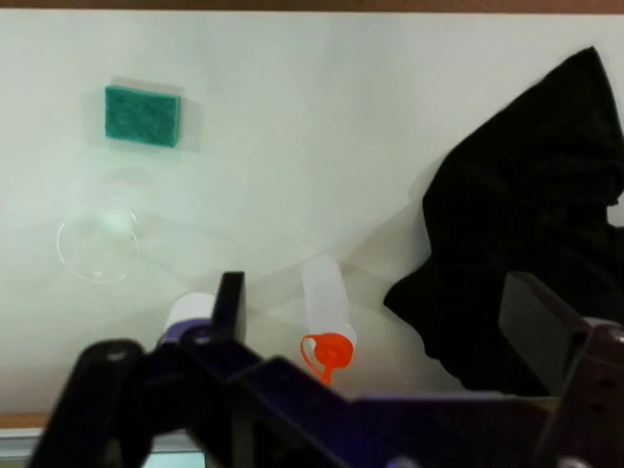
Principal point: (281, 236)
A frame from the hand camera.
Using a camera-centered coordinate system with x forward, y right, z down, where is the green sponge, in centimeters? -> [55.9, -16.4, -13.9]
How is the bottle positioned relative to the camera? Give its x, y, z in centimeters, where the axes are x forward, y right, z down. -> [56.7, 5.0, 7.1]
